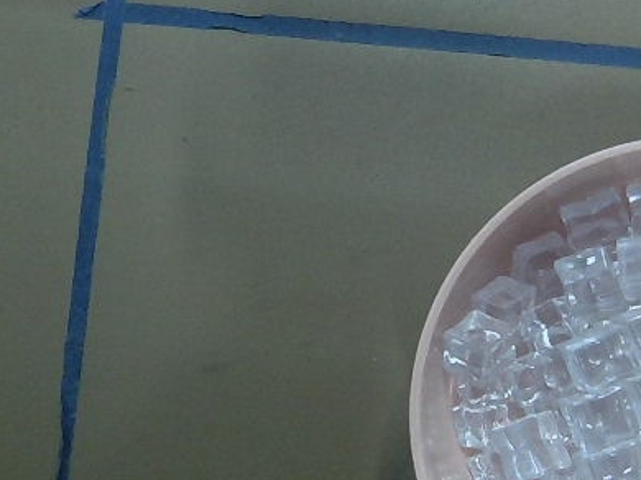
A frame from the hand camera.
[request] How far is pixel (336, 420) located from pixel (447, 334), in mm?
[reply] 89 mm
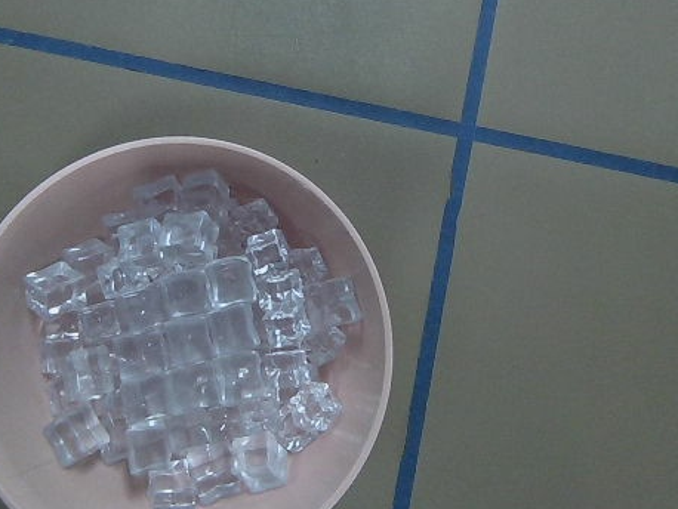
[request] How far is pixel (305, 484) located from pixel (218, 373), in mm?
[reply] 71 mm
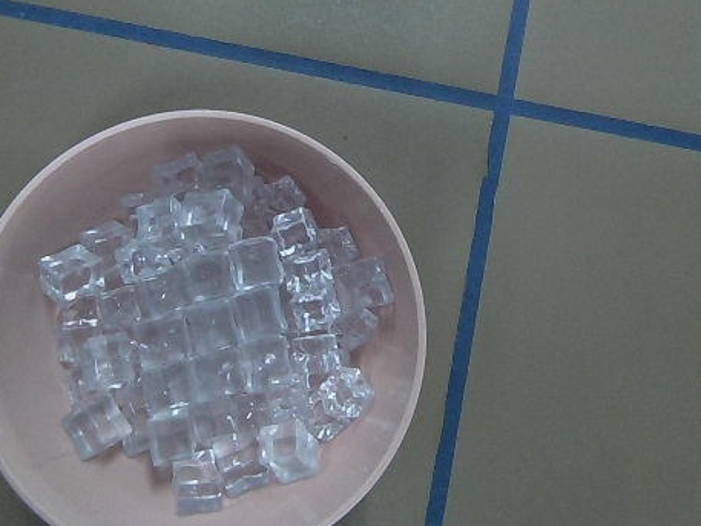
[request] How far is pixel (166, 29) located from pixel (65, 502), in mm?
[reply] 262 mm
